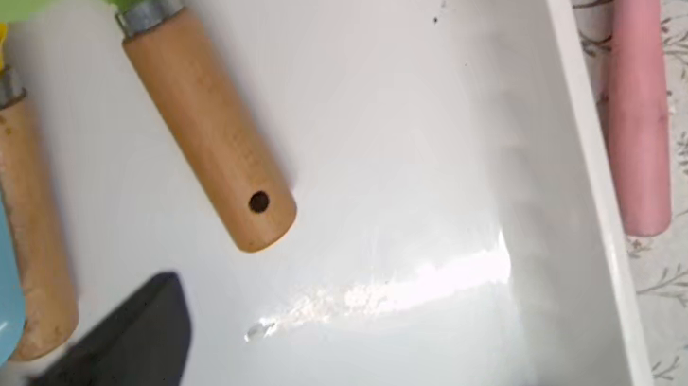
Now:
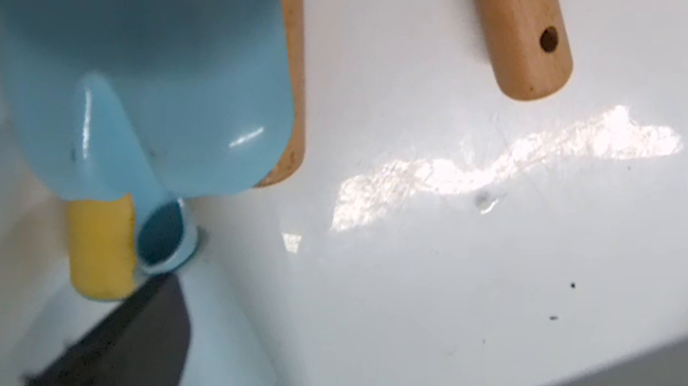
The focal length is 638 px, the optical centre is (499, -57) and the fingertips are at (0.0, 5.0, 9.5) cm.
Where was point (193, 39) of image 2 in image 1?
out of view
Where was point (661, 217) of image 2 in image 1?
[424, 318]
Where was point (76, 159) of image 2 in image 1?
out of view
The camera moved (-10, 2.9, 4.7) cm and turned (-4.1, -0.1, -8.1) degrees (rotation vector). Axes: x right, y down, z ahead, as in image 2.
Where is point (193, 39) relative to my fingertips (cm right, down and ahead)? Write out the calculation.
Same point in image 1: out of view, so can't triangulate
Depth ≈ 13.3 cm
Right of the camera = (x - centre x) · depth / focal length = (193 - 499) · 13.3 / 638 = -6.4 cm
Down from the camera = (y - centre y) · depth / focal length = (39 - (-57)) · 13.3 / 638 = 2.0 cm
Offset = (right, down, depth) - fingertips = (-6.4, 2.0, 13.3) - (0.0, 5.0, 9.5) = (-6.4, -3.0, 3.8) cm
Between the fingers? no
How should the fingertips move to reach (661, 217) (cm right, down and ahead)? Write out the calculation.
Same point in image 1: (424, 318)
Lens distortion: small
Corrected for the turn = (424, 318) rotated by (4.1, 0.1, 8.1) degrees = (381, 246)
Parallax in x = 381 - 661 = -280 px
Pixels from centre = 381 - 499 = -118 px
Depth = (focal length · move right - pixels from centre · move ahead) / parallax = (638 · (-10) - (-118) · 4.7) / (-280) = (-6380 - (-554.6)) / (-280) = -5825.4 / (-280) = 20.8 cm
Right of the camera ≈ 5.3 cm
Down from the camera ≈ 8.4 cm
Offset = (right, down, depth) - fingertips = (5.3, 8.4, 20.8) - (0.0, 5.0, 9.5) = (5.3, 3.4, 11.3) cm
Between the fingers? no
